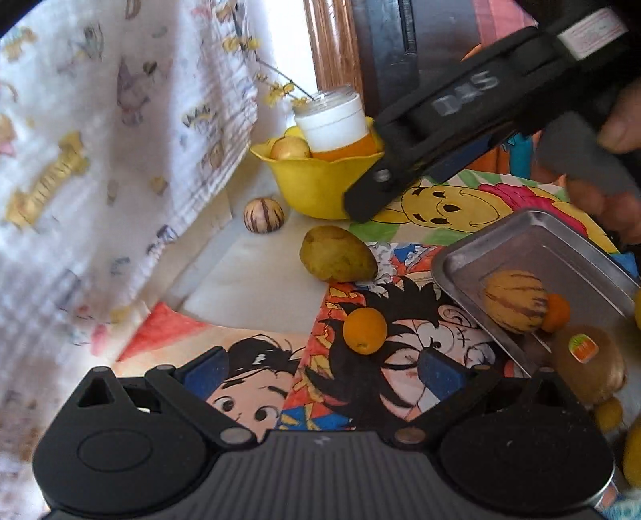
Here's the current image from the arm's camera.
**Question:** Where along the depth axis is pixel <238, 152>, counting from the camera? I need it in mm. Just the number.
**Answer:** 321

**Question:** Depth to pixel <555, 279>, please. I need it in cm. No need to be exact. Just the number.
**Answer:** 23

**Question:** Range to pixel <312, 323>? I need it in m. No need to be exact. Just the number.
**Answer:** 0.25

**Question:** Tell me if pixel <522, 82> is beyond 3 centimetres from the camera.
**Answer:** yes

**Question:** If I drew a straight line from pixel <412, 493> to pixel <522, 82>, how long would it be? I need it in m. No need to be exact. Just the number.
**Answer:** 0.11

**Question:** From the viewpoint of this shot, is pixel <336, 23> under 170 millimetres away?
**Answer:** no

